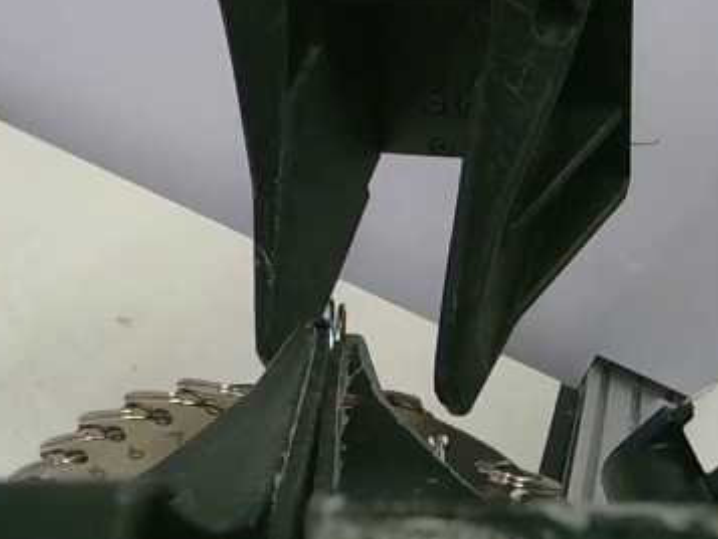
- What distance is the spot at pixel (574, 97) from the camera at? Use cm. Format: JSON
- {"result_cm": 18.0}
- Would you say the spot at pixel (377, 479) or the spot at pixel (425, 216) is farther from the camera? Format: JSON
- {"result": "spot at pixel (425, 216)"}
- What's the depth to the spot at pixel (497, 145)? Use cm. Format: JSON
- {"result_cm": 15.2}
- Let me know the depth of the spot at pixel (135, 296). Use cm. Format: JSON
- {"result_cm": 60.8}
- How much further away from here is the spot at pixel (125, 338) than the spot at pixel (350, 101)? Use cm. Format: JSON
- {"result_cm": 36.4}
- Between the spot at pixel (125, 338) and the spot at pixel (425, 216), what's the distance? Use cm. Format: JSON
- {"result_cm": 29.6}
